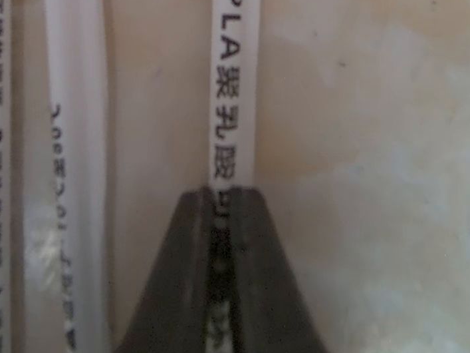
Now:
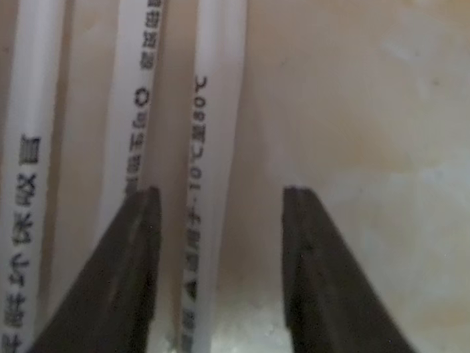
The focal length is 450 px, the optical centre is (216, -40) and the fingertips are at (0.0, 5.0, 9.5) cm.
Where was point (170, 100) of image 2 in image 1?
[30, 134]
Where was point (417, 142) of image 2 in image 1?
[326, 136]
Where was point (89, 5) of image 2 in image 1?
out of view
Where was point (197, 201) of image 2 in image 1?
[65, 243]
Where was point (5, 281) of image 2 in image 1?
out of view
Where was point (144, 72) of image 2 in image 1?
out of view
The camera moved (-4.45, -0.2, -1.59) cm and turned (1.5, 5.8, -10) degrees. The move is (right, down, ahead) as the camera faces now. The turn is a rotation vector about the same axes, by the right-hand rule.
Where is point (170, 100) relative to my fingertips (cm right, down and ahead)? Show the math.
Same point in image 1: (30, 134)
Lens distortion: small
With the camera's turn undone = (30, 134) rotated by (-1.5, -5.8, 10) degrees = (-59, 116)
Shift in x = -59 - 170 = -229 px
Pixels from centre = -59 - 216 = -275 px
Depth = (focal length × move right - pixels from centre × move ahead) / shift = (450 × (-4.45) - (-275) × (-1.59)) / (-229) = (-2002.5 - 437.25) / (-229) = -2439.75 / (-229) = 10.7 cm
Right of the camera ≈ -1.1 cm
Down from the camera ≈ 3.1 cm
From the fingertips = (right, down, depth) - fingertips = (-1.1, 3.1, 10.7) - (0.0, 5.0, 9.5) = (-1.1, -1.9, 1.2) cm
Would the fingertips close on that exact spot? no
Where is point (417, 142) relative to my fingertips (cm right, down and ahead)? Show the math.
Same point in image 1: (326, 136)
Lens distortion: small
With the camera's turn undone = (326, 136) rotated by (-1.5, -5.8, 10) degrees = (247, 159)
Shift in x = 247 - 417 = -170 px
Pixels from centre = 247 - 216 = 31 px
Depth = (focal length × move right - pixels from centre × move ahead) / shift = (450 × (-4.45) - 31 × (-1.59)) / (-170) = (-2002.5 - (-49.29)) / (-170) = -1953.21 / (-170) = 11.5 cm
Right of the camera ≈ 5.1 cm
Down from the camera ≈ 4.3 cm
From the fingertips = (right, down, depth) - fingertips = (5.1, 4.3, 11.5) - (0.0, 5.0, 9.5) = (5.1, -0.7, 2.0) cm
Would the fingertips close on that exact spot? no
